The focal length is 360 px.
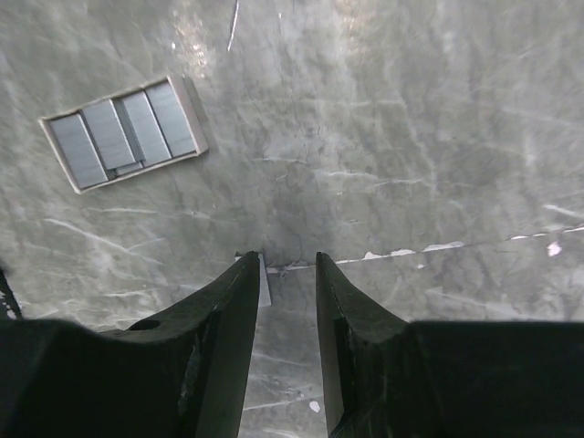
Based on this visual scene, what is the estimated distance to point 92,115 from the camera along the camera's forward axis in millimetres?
133

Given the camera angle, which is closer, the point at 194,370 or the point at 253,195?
the point at 194,370

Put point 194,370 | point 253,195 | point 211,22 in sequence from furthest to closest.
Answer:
point 253,195
point 211,22
point 194,370

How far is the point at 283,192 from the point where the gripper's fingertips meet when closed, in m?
0.029

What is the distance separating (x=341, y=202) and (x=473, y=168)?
5.7 cm

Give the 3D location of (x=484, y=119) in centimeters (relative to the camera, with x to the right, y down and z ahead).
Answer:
(7.5, -4.0, 14.4)

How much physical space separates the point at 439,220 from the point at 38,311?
195 mm

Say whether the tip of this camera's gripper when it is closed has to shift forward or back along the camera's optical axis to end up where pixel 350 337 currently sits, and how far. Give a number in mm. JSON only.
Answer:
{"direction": "back", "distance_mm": 84}

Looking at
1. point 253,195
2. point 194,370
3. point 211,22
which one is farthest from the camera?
point 253,195

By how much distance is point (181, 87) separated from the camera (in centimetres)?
13.5

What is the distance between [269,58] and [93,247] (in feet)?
0.373

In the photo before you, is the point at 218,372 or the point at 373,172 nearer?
the point at 218,372

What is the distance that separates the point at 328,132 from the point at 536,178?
9.1 cm

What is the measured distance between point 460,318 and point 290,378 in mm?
91

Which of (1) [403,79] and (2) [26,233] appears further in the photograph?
(2) [26,233]

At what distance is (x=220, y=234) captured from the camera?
16.0 centimetres

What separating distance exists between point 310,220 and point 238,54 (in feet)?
0.239

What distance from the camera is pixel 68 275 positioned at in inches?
6.56

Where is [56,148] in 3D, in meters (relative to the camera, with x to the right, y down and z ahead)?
(-0.091, -0.026, 0.134)

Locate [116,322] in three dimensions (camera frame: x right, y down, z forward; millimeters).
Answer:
(-90, 52, 175)

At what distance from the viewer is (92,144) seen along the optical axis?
0.443 ft

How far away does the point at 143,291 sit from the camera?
0.556ft

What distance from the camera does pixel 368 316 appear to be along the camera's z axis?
0.271 ft

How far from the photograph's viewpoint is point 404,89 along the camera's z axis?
14.0cm

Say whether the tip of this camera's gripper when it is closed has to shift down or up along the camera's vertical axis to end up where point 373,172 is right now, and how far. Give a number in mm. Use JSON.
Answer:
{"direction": "up", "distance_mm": 37}

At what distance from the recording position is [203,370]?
72 mm

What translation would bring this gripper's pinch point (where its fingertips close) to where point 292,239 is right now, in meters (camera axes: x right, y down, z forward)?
(0.003, -0.008, 0.012)
